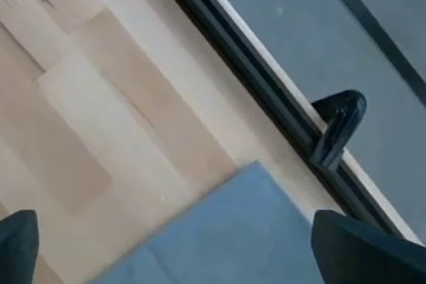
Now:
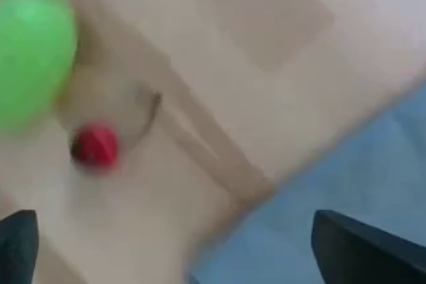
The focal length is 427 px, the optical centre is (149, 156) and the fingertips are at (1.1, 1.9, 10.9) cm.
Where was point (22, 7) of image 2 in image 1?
out of view
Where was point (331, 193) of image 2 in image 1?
out of view
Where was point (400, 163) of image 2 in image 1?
[152, 278]
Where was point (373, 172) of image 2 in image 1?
out of view
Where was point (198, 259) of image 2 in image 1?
out of view
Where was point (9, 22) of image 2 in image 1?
out of view
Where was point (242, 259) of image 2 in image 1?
out of view
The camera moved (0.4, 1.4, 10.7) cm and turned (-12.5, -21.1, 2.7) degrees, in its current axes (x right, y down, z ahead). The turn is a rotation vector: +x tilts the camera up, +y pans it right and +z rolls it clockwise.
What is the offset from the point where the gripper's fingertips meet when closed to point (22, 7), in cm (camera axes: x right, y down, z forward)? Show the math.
Match in image 1: out of view, so can't triangulate
Estimated depth ~ 17.0 cm
Right of the camera = (x - centre x) * depth / focal length = (22 - 149) * 17.0 / 427 = -5.1 cm
Down from the camera = (y - centre y) * depth / focal length = (7 - 156) * 17.0 / 427 = -5.9 cm
From the fingertips = (right, down, depth) - fingertips = (-5.1, -5.9, 17.0) - (1.1, 1.9, 10.9) = (-6.2, -7.8, 6.1) cm
Between the fingers? no
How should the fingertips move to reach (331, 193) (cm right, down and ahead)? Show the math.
Match in image 1: out of view, so can't triangulate
Estimated depth ~ 19.6 cm
Right of the camera = (x - centre x) * depth / focal length = (331 - 149) * 19.6 / 427 = 8.4 cm
Down from the camera = (y - centre y) * depth / focal length = (193 - 156) * 19.6 / 427 = 1.7 cm
From the fingertips = (right, down, depth) - fingertips = (8.4, 1.7, 19.6) - (1.1, 1.9, 10.9) = (7.3, -0.2, 8.7) cm
Between the fingers? no
